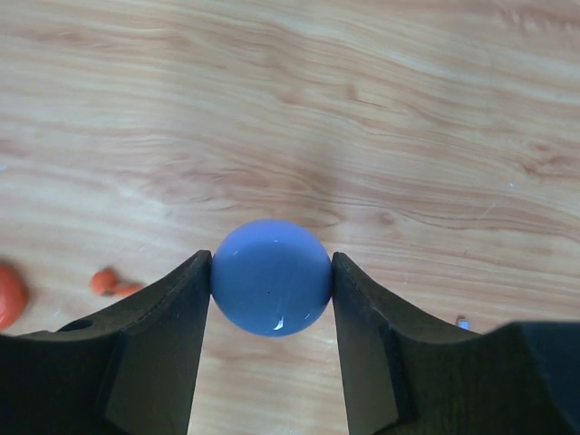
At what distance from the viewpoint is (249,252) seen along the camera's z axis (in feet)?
0.423

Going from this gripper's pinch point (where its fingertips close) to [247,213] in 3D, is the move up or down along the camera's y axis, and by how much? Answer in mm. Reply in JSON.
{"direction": "up", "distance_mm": 21}

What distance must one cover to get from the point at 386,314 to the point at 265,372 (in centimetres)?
19.5

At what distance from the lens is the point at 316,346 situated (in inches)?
9.79

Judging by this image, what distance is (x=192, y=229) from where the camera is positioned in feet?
0.771

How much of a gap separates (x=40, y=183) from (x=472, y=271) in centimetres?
29.5

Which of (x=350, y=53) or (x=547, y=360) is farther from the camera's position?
(x=350, y=53)

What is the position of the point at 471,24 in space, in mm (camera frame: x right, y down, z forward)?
(111, -114, 209)

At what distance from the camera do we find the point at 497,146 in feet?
0.728

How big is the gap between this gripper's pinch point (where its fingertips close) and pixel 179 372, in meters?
0.059

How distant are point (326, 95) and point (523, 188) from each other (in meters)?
0.141

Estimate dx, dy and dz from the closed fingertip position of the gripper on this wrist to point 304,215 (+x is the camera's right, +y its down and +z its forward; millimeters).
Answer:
(17, -19, 83)

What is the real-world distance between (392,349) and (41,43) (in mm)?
263

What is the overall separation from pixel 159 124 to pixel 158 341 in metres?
0.171

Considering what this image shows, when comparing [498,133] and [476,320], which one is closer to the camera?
[498,133]

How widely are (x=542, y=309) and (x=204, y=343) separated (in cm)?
23.7

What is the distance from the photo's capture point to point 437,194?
0.228 metres

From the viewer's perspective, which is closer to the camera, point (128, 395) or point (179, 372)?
point (128, 395)

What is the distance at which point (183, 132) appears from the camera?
0.224 m

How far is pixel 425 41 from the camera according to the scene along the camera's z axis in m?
0.211

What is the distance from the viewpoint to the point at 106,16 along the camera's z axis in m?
0.212

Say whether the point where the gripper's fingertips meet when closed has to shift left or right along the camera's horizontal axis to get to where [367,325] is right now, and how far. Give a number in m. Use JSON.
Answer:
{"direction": "right", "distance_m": 0.026}

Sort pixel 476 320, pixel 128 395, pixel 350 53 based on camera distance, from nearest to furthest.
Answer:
pixel 128 395 → pixel 350 53 → pixel 476 320

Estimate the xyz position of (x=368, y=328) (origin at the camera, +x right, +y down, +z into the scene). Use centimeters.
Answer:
(2.0, 2.7, 8.5)

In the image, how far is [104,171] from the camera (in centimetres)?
22.9

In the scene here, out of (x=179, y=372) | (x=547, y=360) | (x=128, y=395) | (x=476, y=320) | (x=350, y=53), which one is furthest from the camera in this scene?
(x=476, y=320)

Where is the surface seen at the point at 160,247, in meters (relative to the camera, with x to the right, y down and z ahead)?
(-0.085, 0.022, 0.238)
